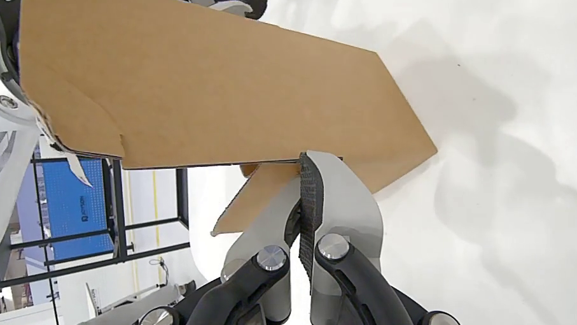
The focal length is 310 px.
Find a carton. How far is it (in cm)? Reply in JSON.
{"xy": [211, 87], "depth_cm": 11.5}
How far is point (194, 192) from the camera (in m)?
0.50
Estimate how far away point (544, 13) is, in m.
0.13
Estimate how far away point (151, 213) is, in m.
3.22
